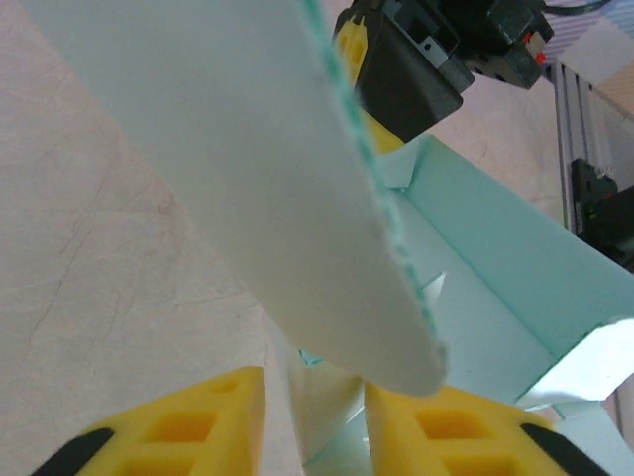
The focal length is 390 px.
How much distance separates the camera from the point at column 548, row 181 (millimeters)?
The depth is 446 millimeters.
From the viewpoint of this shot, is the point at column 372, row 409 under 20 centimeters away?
Yes
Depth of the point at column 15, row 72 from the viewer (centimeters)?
24.2 centimeters or so.
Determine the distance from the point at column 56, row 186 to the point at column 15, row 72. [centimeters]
About 8.5 centimeters, straight-line.
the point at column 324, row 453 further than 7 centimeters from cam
Yes
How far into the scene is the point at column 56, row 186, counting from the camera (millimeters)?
The camera is 224 millimeters from the point at column 56, row 186.
